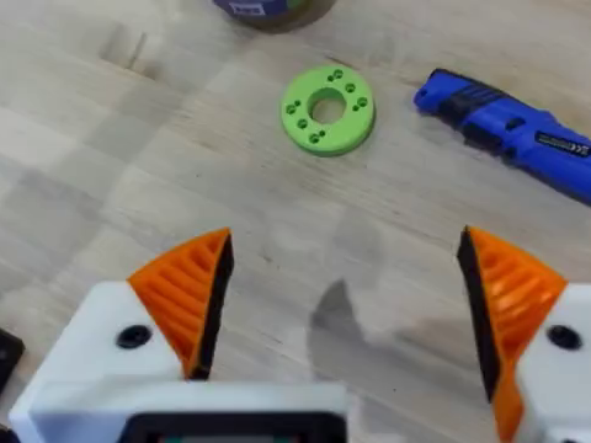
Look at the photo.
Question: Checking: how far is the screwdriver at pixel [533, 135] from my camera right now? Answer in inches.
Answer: Looks like 14.2 in.

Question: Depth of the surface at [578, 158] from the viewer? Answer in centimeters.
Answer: It's about 34.7 cm away.

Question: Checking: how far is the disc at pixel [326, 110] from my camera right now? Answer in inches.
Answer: Its depth is about 17.6 in.

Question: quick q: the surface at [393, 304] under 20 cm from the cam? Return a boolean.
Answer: False

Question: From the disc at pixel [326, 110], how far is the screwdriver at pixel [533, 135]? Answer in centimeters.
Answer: Around 19.3 cm.

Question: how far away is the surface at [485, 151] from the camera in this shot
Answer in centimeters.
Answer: Approximately 40.9 cm.

